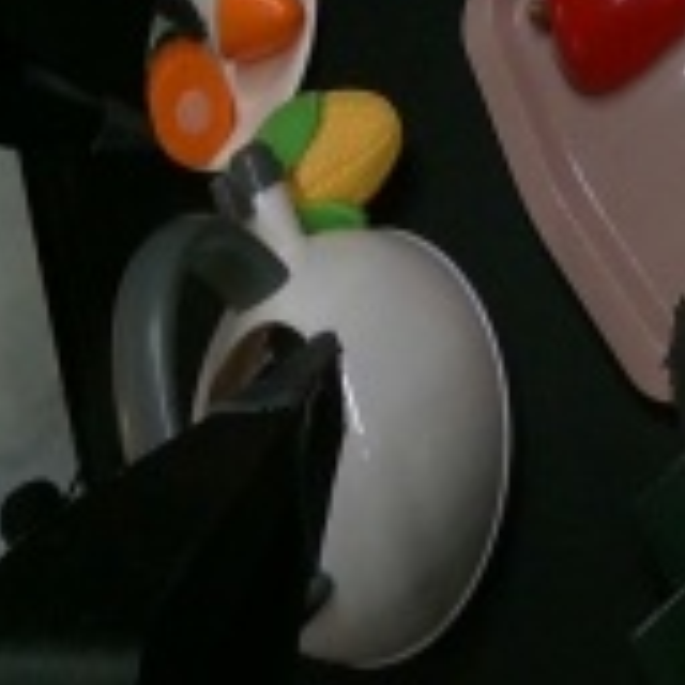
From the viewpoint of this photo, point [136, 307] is 24.6 centimetres away.
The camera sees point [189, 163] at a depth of 38.9 centimetres.
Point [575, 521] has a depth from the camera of 28.1 centimetres.
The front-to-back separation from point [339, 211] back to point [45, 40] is 18.0 centimetres.
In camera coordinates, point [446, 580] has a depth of 27.7 centimetres.
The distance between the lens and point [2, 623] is 8.0 centimetres.
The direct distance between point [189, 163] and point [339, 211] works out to 10.4 centimetres.
